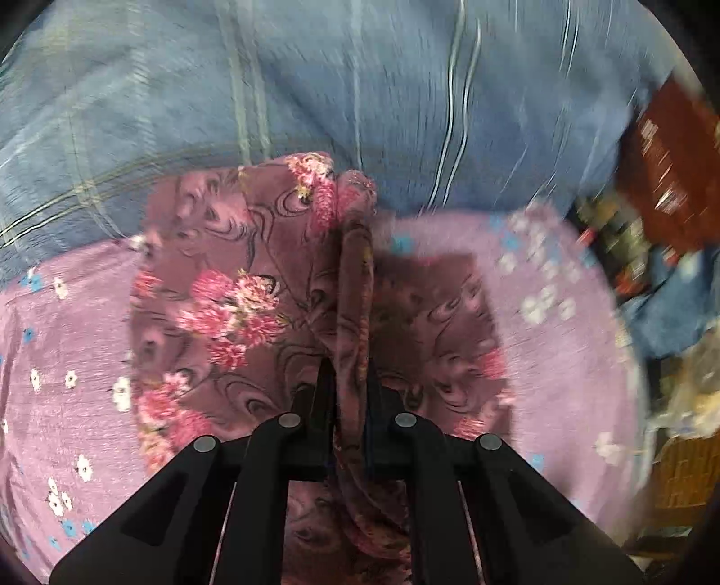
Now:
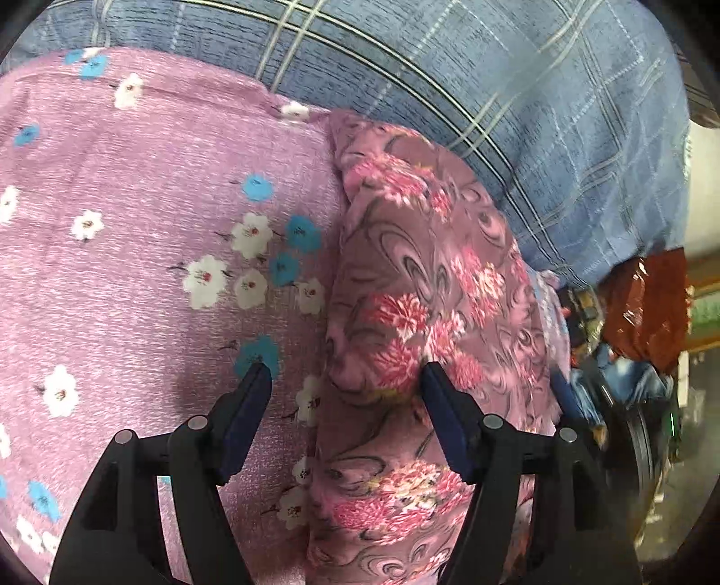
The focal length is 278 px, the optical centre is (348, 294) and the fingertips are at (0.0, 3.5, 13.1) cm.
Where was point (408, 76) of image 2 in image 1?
[161, 167]
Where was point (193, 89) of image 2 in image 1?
[85, 268]
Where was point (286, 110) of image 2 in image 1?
[136, 246]
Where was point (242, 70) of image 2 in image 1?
[103, 237]
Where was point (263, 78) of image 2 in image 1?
[113, 235]
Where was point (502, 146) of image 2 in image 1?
[297, 129]
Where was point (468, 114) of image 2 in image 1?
[230, 141]
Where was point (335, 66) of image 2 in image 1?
[129, 202]
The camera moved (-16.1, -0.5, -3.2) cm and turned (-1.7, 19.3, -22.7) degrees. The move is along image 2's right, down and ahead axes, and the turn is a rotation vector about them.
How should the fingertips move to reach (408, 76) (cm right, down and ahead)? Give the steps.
Same point in image 1: (161, 167)
Lens distortion: too large to triangulate
Depth by eye ≈ 13.2 cm
Right of the camera ≈ 3.8 cm
Down from the camera ≈ -13.8 cm
From the fingertips = (right, down, depth) - fingertips = (3.8, -13.8, 13.2) - (0.0, 3.5, 13.1) = (3.8, -17.3, 0.1) cm
If I closed now, would that point be between the fingertips? no
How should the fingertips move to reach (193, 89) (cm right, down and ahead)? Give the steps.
Same point in image 1: (85, 268)
Lens distortion: too large to triangulate
Depth by eye ≈ 12.0 cm
Right of the camera ≈ -9.9 cm
Down from the camera ≈ -13.1 cm
From the fingertips = (right, down, depth) - fingertips = (-9.9, -13.1, 12.0) - (0.0, 3.5, 13.1) = (-9.9, -16.6, -1.1) cm
If I closed now, would that point be between the fingertips? no
